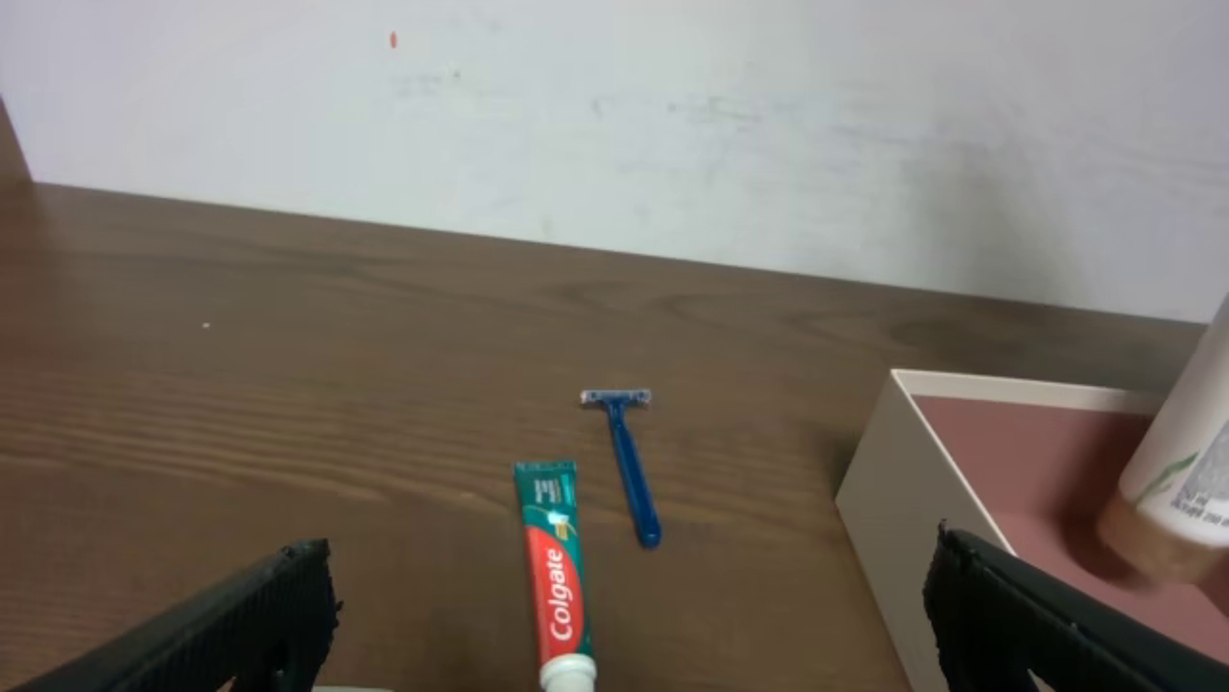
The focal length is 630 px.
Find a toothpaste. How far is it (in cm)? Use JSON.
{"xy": [544, 479], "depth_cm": 32.6}
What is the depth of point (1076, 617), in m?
0.063
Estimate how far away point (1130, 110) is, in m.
0.539
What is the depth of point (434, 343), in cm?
44.6
